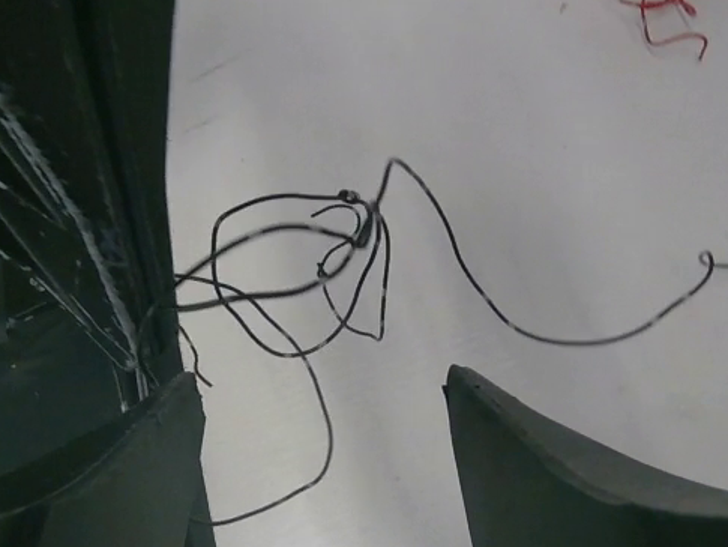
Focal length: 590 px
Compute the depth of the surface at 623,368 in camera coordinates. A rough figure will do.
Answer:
roughly 26 cm
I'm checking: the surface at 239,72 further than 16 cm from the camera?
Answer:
yep
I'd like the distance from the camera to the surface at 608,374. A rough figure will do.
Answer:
roughly 26 cm
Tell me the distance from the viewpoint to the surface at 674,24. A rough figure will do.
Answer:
roughly 32 cm
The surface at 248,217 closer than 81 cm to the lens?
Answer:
yep
